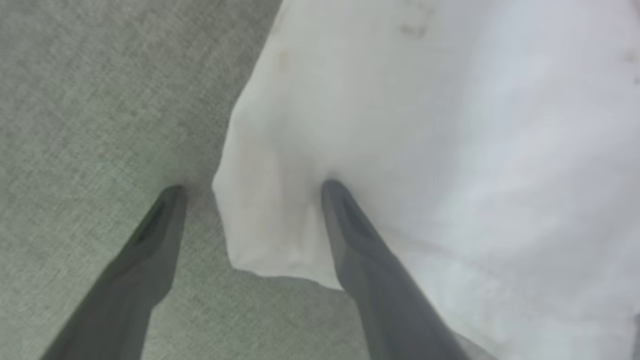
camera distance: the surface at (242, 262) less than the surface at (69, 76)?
no

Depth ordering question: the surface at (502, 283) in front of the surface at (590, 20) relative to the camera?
no

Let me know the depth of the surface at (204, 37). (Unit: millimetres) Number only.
80

